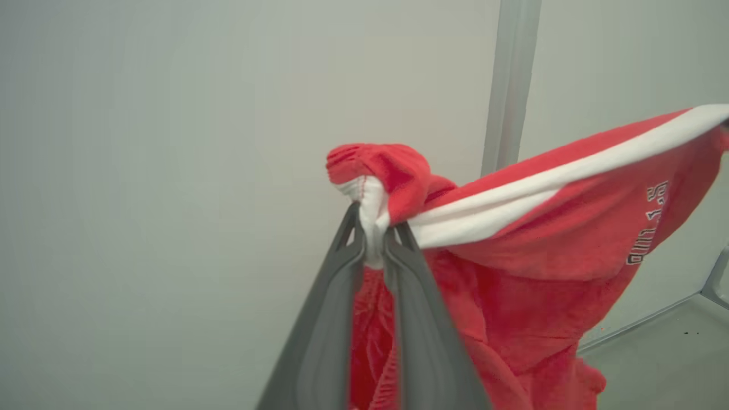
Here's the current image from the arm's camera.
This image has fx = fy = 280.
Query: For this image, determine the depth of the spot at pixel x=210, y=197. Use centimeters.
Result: 28.8cm
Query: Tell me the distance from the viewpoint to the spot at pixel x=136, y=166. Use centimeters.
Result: 27.2cm
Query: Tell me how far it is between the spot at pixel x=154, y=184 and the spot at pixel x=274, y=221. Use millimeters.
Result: 124mm
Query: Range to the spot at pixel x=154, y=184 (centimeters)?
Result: 27.5cm
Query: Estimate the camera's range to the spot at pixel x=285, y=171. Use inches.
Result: 11.9in
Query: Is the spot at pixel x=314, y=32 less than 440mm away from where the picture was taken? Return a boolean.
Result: true
